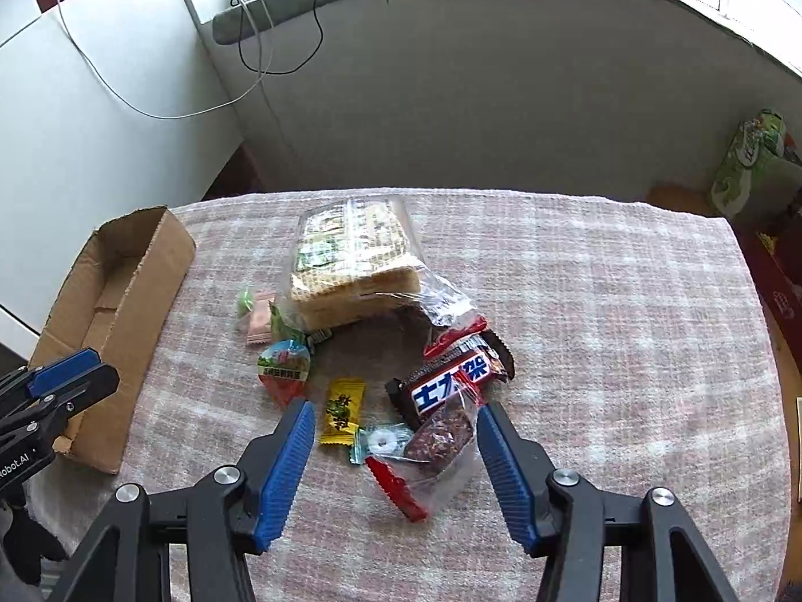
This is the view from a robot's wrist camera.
**On which side should I place a label so it stays clear of the box seen at (127,321), right or left?**
right

**Suppose the pink-and-white checked cloth seen at (626,314) moved straight down the image without any sideways drift. Would it end up in the right half of the frame?**
yes

**Measuring sideways from the pink-and-white checked cloth seen at (626,314), which edge of the frame, left or right, could a ruler reach in the shortest distance?**
right

